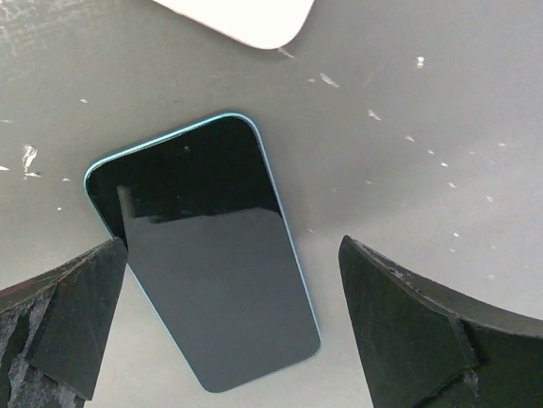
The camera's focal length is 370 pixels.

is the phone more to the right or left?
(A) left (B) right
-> (A)
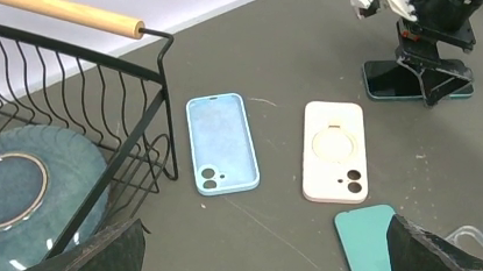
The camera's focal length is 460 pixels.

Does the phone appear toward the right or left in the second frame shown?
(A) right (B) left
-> (A)
